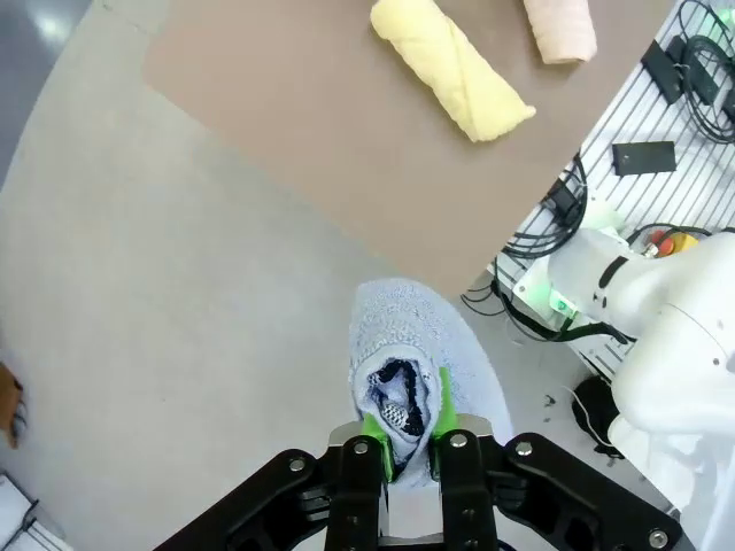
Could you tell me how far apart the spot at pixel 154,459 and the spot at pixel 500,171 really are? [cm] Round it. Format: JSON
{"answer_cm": 197}

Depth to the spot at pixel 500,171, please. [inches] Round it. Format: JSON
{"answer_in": 22}

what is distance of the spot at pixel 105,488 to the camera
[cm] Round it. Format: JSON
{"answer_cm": 178}

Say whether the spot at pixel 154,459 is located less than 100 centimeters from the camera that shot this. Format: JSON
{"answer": false}

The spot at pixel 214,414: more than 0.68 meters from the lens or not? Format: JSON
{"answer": true}

